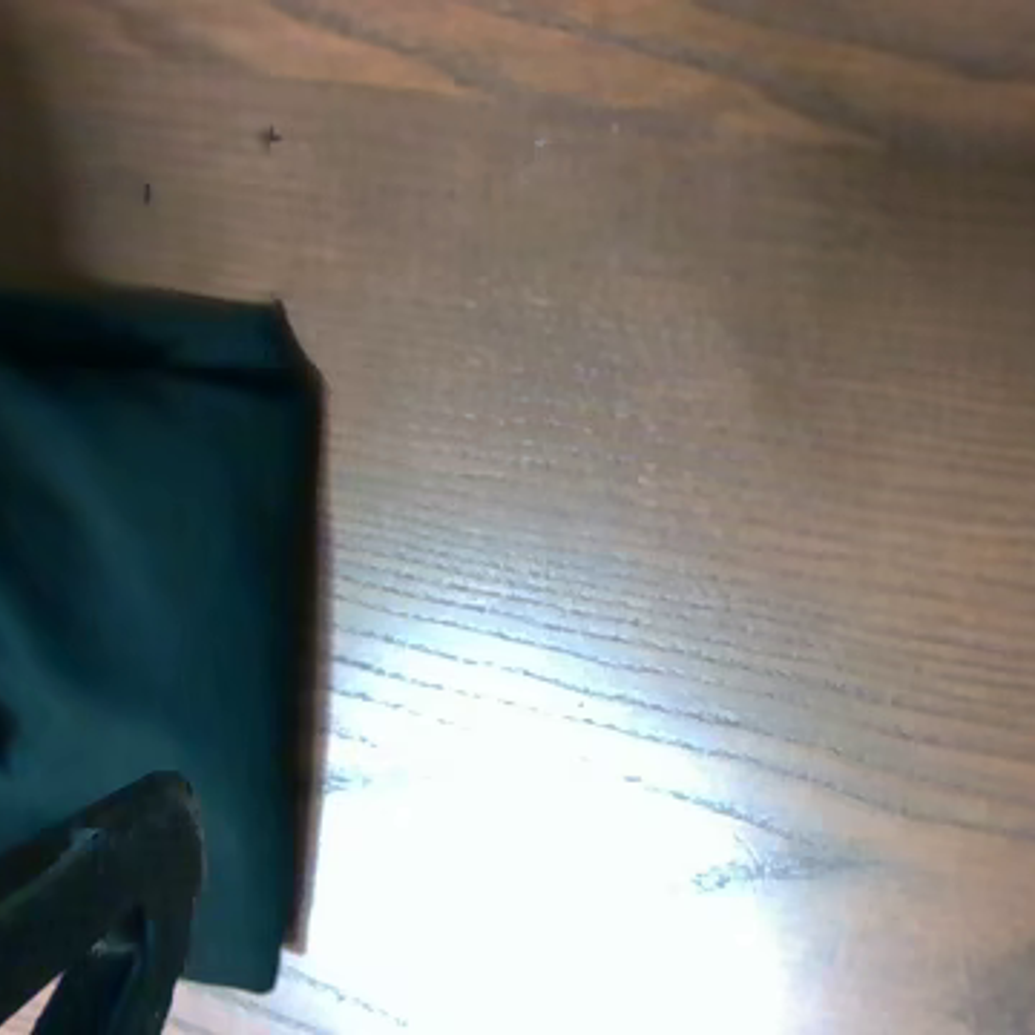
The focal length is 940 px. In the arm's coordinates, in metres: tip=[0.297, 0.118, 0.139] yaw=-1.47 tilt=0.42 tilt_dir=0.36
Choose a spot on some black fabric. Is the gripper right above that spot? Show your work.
Black fabric: pixel (21, 498)
Spot straight below the gripper: (695, 633)
Error right in the picture ≈ -0.189 m
Error up in the picture ≈ 0.033 m
Picture right, in the arm's axes = (cos(yaw), sin(yaw)) = (cos(-1.47), sin(-1.47)) = (0.101, -0.995)
Picture up, in the arm's axes = (-sin(yaw), cos(yaw)) = (0.995, 0.101)
Move = error right × picture right + error up × picture up = -0.189 × (0.101, -0.995) + 0.033 × (0.995, 0.101) = (0.014, 0.191) m
Target = tip + move = (0.297, 0.118) + (0.014, 0.191) = (0.311, 0.309) m
Length of the move = √(0.014² + 0.191²) = 0.192 m
Lined up (within 0.02 m)? 0.192 ≥ 0.02, so no
